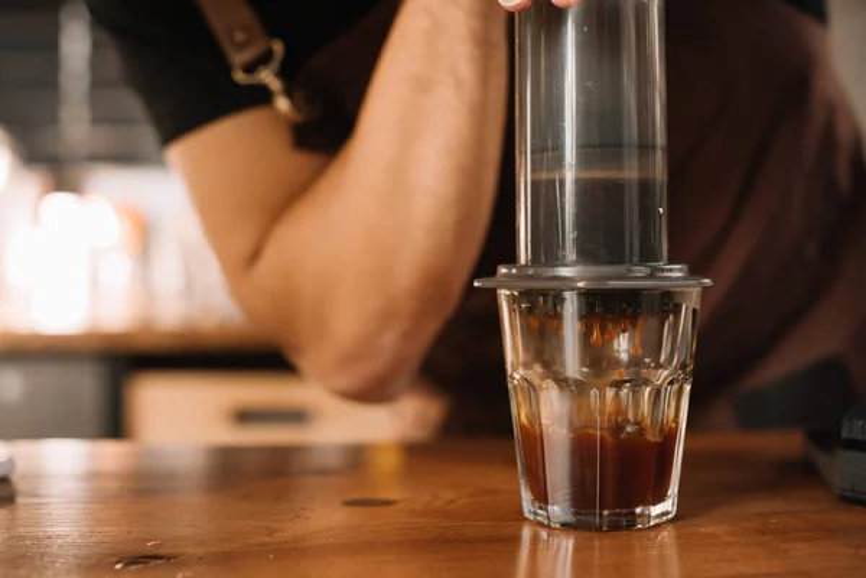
Need to know how long the gray plastic rim is before moving on. Report lengths in m. Round it. Answer: 0.10
In the actual world, the gray plastic rim @ (x=595, y=276) is how far from the metal strap buckle @ (x=272, y=83), in m? Round it. Answer: 0.34
How about the metal strap buckle, does it exceed 0.011 m across? Answer yes or no. Answer: Yes.
Of the gray plastic rim and the metal strap buckle, which one is farther from the camera? Answer: metal strap buckle
